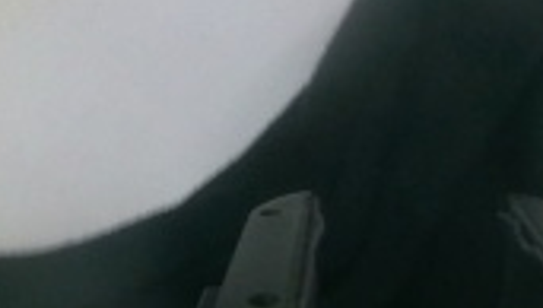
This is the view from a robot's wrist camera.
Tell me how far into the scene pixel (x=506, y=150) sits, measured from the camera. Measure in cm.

Approx. 13.4 cm

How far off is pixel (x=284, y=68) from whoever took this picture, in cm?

Approx. 17.3 cm

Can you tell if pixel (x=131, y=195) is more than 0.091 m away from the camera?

Yes

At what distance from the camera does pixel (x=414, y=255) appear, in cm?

Approx. 11.4 cm

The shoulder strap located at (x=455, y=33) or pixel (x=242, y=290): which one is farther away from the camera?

The shoulder strap located at (x=455, y=33)

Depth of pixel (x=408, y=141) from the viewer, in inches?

Approx. 5.4 in

